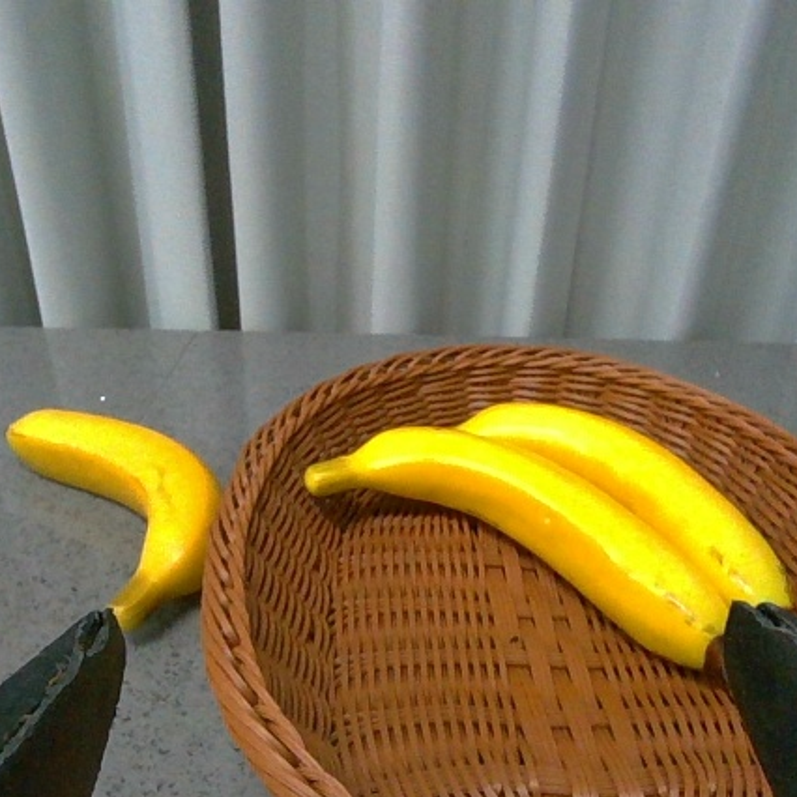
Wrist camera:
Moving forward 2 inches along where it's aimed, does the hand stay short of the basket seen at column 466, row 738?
yes
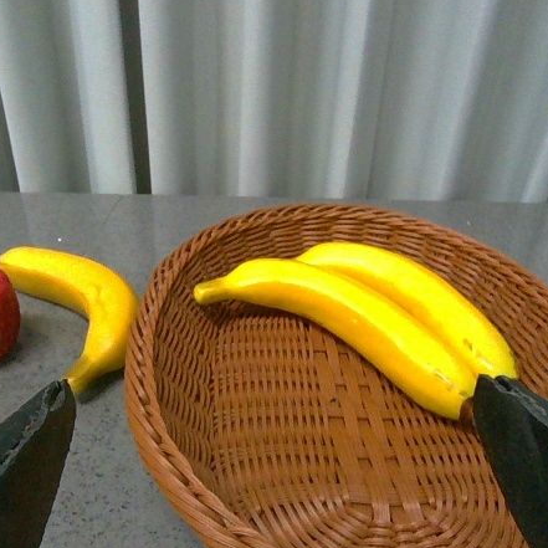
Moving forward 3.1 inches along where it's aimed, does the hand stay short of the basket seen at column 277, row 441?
yes
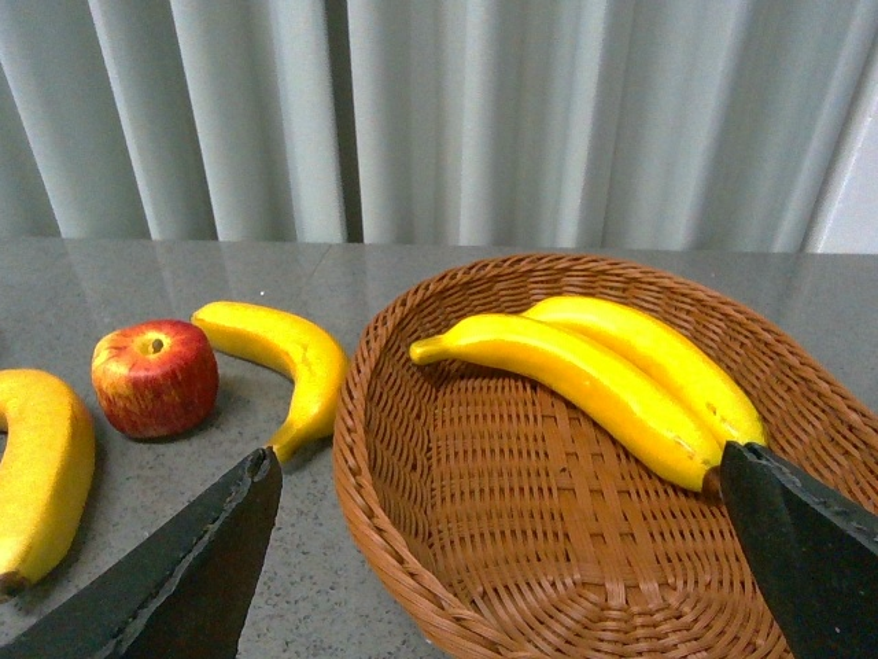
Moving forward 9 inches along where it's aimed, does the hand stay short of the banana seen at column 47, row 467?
no
